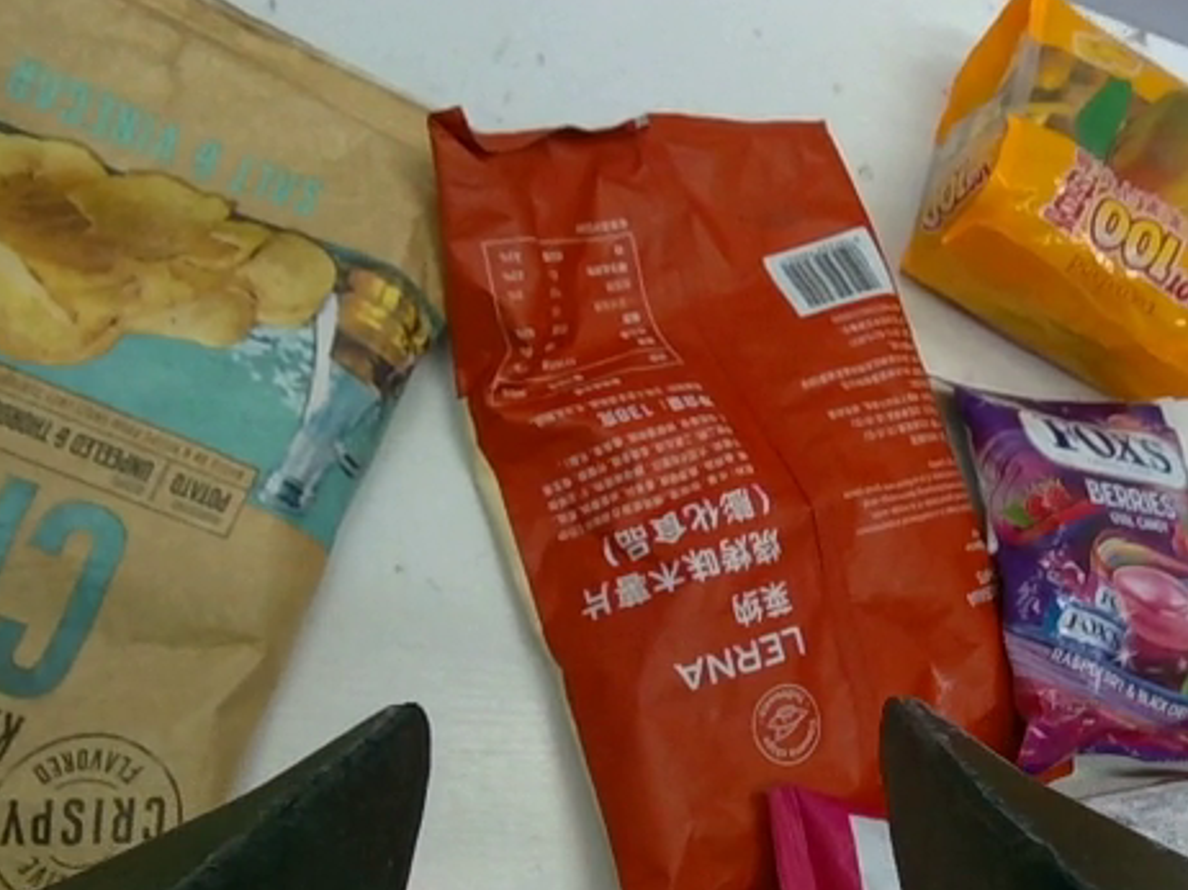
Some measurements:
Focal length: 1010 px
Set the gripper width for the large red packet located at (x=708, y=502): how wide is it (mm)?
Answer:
171 millimetres
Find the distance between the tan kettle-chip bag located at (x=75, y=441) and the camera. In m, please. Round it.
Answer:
0.27 metres
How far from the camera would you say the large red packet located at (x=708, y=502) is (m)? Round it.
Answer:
0.33 metres
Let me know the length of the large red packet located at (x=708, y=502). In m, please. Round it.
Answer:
0.25 metres
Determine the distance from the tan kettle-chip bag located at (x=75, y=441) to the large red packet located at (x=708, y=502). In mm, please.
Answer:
184 millimetres
